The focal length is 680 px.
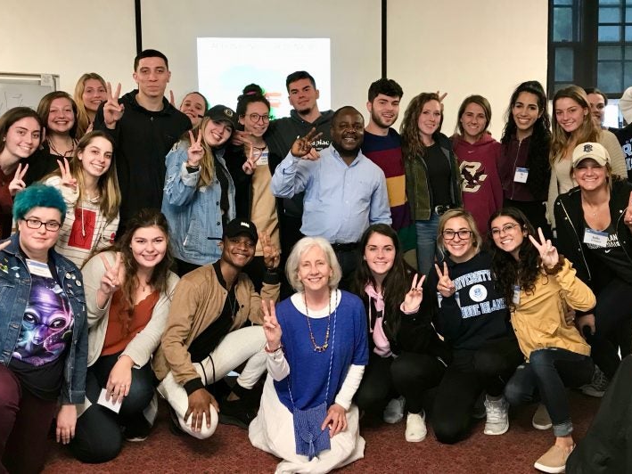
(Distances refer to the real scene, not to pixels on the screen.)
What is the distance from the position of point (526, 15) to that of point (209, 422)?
17.0 ft

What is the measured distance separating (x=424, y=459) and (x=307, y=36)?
14.2 ft

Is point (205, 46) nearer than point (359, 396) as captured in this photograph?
No

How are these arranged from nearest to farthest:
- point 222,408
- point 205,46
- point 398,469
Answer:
point 398,469 → point 222,408 → point 205,46

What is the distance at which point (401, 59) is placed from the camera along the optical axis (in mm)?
6336

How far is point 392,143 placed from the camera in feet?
12.2

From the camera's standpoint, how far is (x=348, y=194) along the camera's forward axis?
3399 mm

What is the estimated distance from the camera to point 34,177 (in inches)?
132

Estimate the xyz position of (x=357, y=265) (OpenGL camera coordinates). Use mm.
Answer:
(203, -139, -3361)

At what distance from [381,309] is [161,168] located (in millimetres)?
1352

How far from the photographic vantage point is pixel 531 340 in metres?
3.05

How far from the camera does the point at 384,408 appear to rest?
3.27 m

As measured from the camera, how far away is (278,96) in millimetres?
6125

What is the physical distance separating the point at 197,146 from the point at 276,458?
57.9 inches

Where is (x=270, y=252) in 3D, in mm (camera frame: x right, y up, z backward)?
(-220, -76, -3289)

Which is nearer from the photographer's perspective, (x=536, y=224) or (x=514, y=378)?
(x=514, y=378)

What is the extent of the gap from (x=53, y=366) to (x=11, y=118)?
1247mm

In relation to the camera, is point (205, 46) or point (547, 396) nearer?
point (547, 396)

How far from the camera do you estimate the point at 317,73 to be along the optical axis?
6.22m

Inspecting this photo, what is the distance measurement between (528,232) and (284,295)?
123 cm

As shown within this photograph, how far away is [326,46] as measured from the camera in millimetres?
6207

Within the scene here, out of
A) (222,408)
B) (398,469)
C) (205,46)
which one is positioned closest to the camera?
(398,469)

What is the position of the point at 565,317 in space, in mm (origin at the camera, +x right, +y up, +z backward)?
(1148, -371, -3128)
